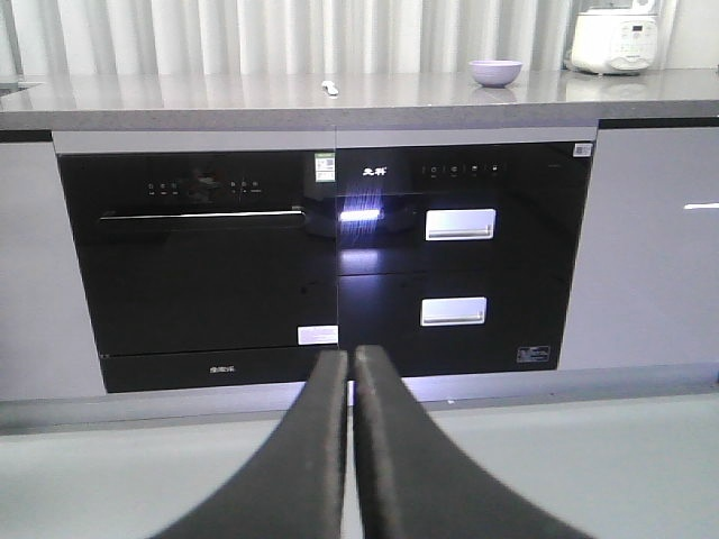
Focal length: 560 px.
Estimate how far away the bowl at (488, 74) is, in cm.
134.4
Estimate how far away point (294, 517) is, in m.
0.062
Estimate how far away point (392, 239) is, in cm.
130.2
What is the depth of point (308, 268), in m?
1.308
